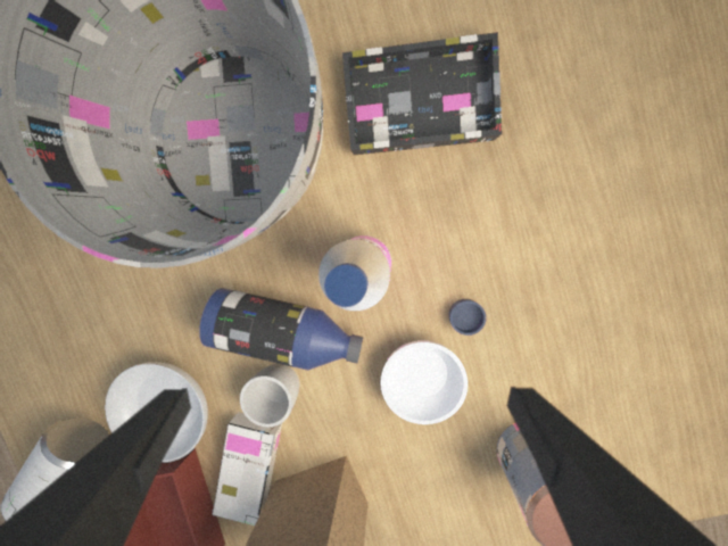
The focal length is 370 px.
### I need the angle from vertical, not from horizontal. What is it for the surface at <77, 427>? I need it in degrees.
0

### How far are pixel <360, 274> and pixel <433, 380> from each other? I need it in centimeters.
23

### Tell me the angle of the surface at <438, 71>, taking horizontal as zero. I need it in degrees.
0

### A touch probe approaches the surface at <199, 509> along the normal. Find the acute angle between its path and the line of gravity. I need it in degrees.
90

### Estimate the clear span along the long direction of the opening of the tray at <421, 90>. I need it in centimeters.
14

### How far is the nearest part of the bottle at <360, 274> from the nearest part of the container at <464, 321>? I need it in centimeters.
8

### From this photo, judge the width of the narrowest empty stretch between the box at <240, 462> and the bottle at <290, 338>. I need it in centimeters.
9

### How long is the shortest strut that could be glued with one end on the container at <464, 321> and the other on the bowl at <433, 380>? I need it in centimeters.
2

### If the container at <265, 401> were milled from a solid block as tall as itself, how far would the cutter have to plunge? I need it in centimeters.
4

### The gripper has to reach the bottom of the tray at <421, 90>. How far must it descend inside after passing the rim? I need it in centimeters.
2

